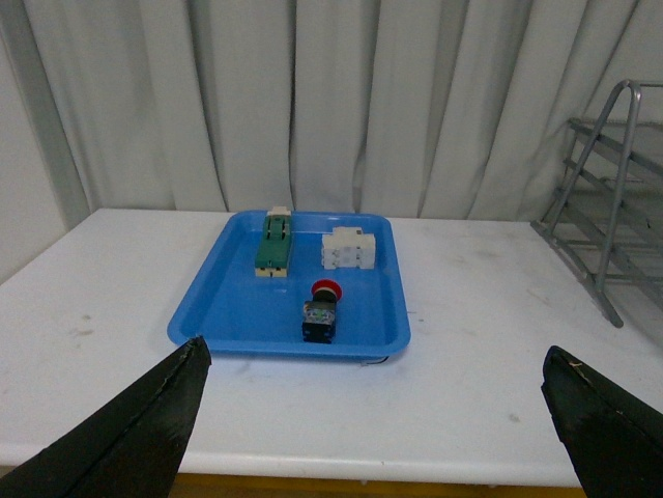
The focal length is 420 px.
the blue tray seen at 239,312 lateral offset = Left by 0.122m
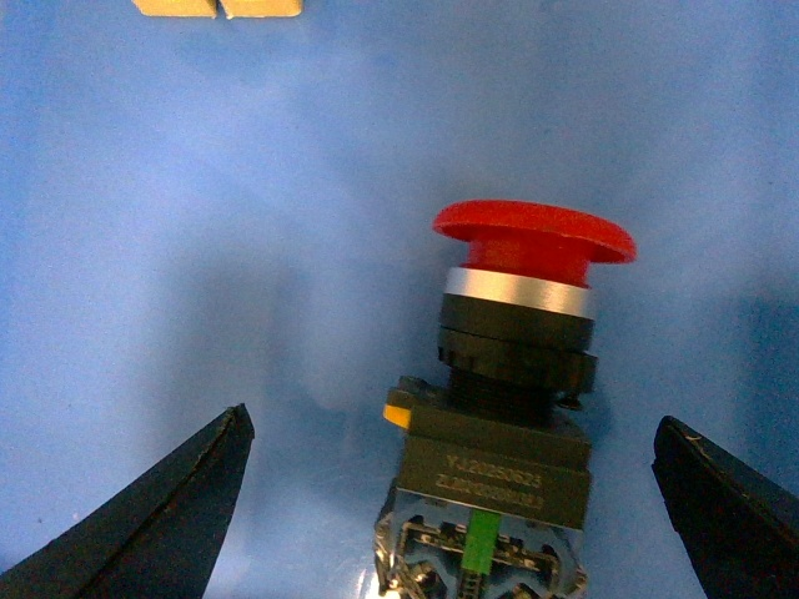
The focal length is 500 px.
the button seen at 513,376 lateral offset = Right by 0.010m
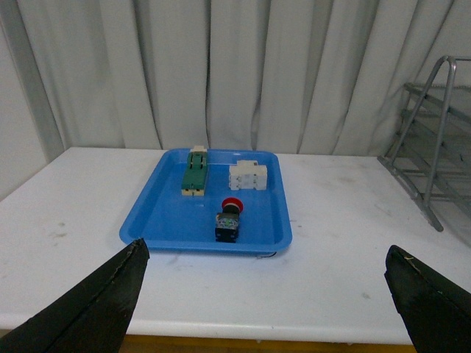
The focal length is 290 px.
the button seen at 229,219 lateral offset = Left by 0.017m
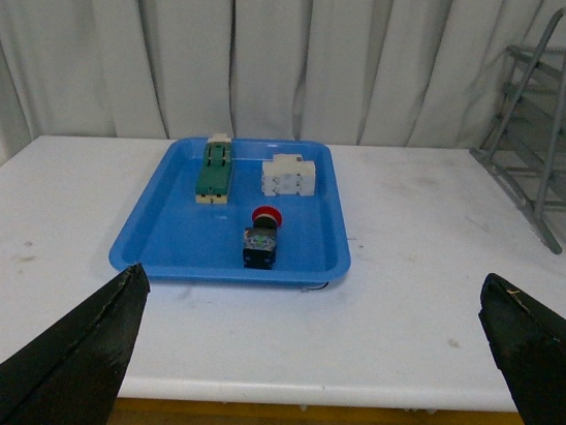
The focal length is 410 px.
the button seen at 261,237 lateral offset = Left by 0.018m
